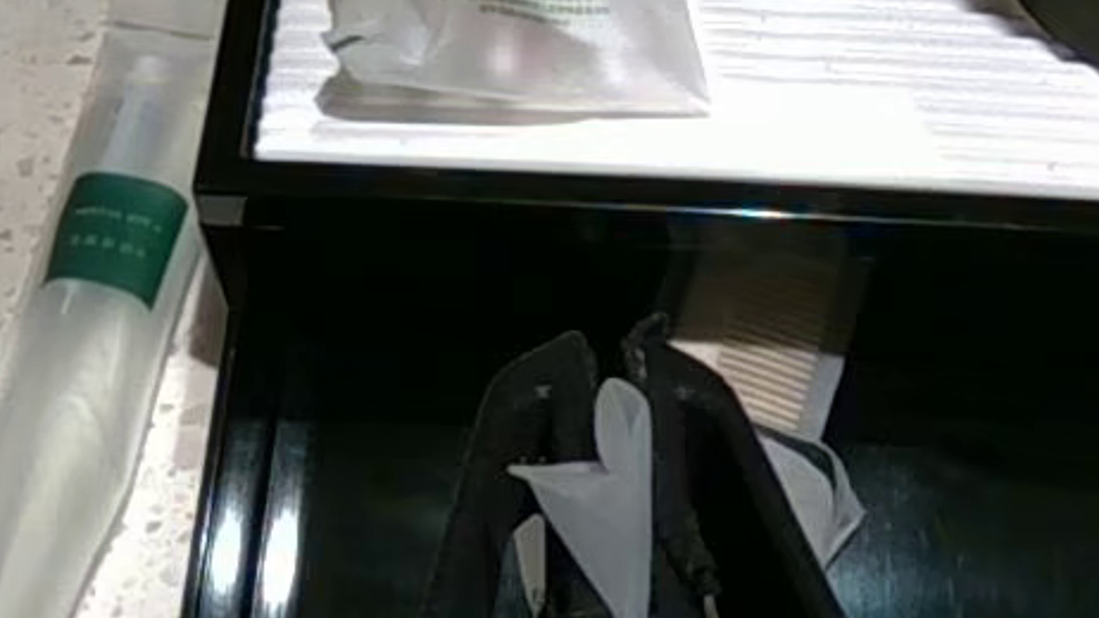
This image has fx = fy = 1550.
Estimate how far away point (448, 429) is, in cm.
29.6
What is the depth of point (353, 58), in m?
0.255
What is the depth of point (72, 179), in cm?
32.8
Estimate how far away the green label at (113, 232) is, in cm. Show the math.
True size ≈ 2.4 cm
Edges: (58, 219), (171, 247)
Size in the image = sqrt((171 - 58)^2 + (247 - 219)^2) = 116 px
Depth = focal length * true size / size in the image = 1550 * 2.4 / 116 = 32.1 cm
